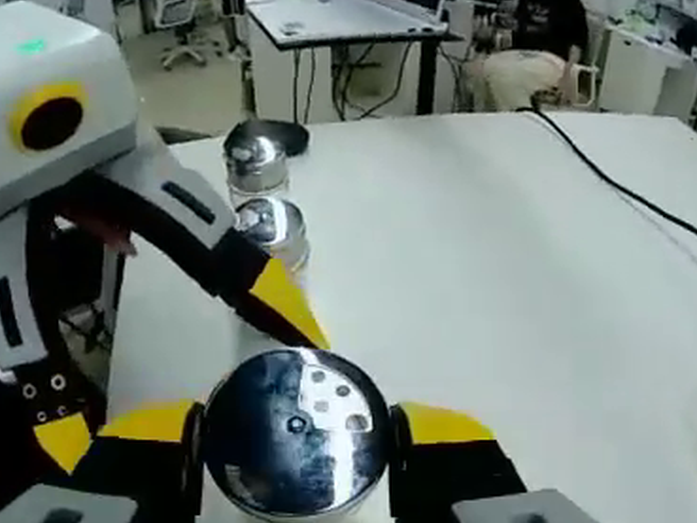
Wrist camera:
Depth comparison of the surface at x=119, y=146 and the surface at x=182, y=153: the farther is the surface at x=182, y=153.
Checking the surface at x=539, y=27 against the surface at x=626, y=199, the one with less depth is the surface at x=626, y=199.
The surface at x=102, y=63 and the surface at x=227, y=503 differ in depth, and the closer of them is the surface at x=102, y=63.
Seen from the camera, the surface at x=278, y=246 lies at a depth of 0.21 m.
